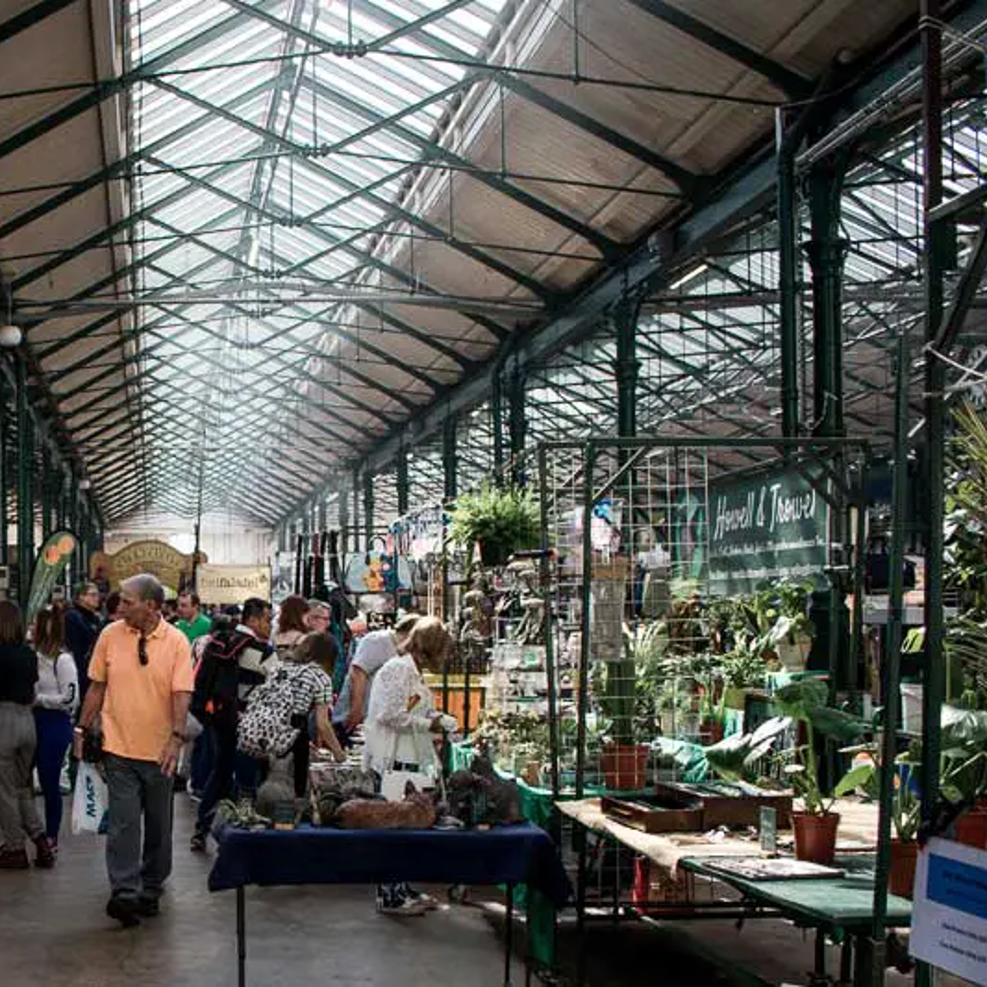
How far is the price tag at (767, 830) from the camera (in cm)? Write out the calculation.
Edge pixels: (768, 806), (766, 855)
Actual size ≈ 17.2 cm
Size in pixels = sqrt((768 - 766)^2 + (855 - 806)^2) = 49 px
Focal length ≈ 1530 px
Distance = focal length * actual size / size in pixels = 1530 * 17.2 / 49 = 537.1 cm
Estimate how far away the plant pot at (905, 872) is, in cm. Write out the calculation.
Edge pixels: (904, 838), (899, 896)
Actual size ≈ 18.0 cm
Size in pixels = sqrt((904 - 899)^2 + (896 - 838)^2) = 58 px
Distance = focal length * actual size / size in pixels = 1530 * 18.0 / 58 = 474.8 cm
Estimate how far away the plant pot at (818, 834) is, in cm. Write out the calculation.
Edge pixels: (815, 812), (815, 863)
Actual size ≈ 17.2 cm
Size in pixels = 863 - 812 = 51 px
Distance = focal length * actual size / size in pixels = 1530 * 17.2 / 51 = 516.0 cm
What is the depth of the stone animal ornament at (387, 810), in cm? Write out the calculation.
Edge pixels: (336, 812), (437, 810)
Actual size ≈ 39.0 cm
Size in pixels = sqrt((437 - 336)^2 + (812 - 810)^2) = 101 px
Distance = focal length * actual size / size in pixels = 1530 * 39.0 / 101 = 590.8 cm
